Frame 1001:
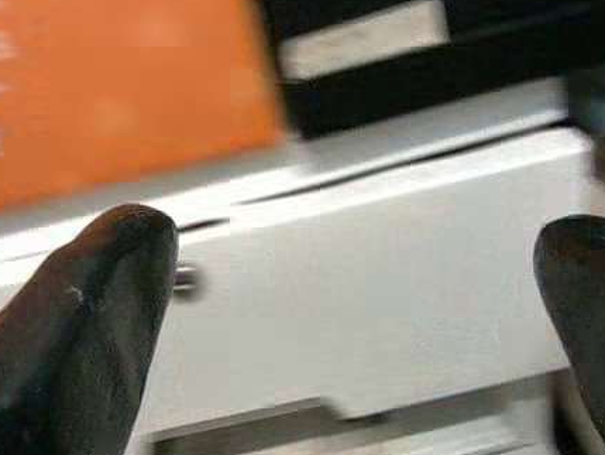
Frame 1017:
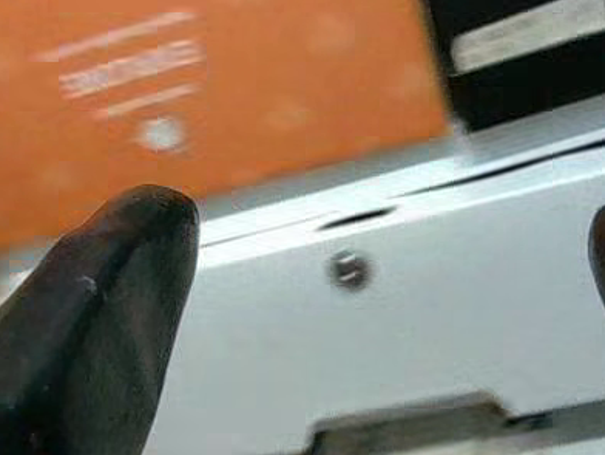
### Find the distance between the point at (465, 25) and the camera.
Approx. 0.269m.

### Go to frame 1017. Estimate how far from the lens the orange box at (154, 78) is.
Approx. 0.302m.

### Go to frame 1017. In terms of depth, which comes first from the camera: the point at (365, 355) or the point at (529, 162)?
The point at (529, 162).

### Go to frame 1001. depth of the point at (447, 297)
Approx. 0.313m.

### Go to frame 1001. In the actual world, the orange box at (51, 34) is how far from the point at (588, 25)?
Approx. 0.234m.

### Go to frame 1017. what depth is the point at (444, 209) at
Approx. 0.306m.

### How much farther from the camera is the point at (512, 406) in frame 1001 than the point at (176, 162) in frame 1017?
0.141m.

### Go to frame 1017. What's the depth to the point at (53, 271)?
Approx. 0.070m.

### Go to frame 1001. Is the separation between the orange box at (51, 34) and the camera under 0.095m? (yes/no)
No.

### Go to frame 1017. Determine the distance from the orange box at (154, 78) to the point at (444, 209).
Approx. 0.153m.

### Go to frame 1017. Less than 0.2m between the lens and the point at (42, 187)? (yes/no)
No.

